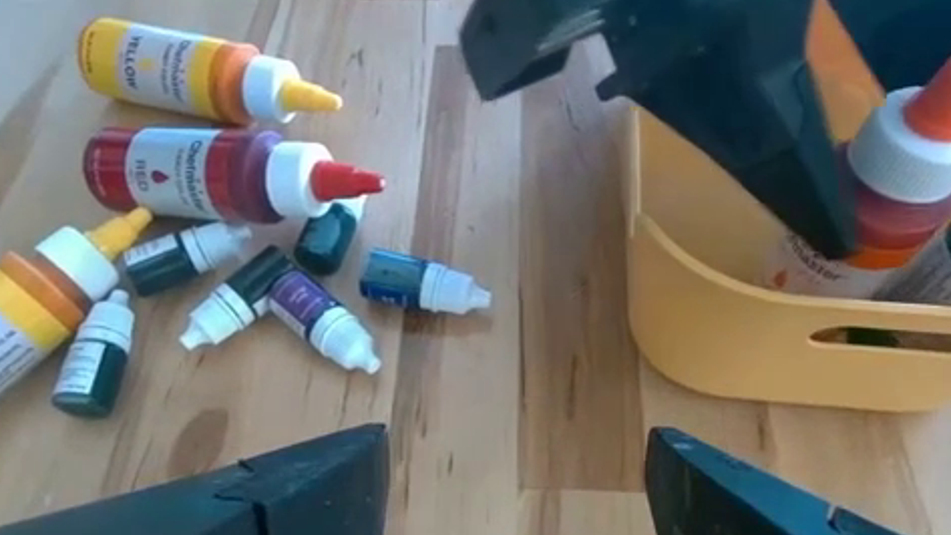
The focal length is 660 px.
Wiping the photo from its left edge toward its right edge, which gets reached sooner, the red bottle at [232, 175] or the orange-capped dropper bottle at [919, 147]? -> The red bottle.
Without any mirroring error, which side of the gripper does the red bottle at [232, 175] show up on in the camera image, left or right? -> Left.
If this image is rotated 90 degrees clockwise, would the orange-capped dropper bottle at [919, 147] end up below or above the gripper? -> Below.
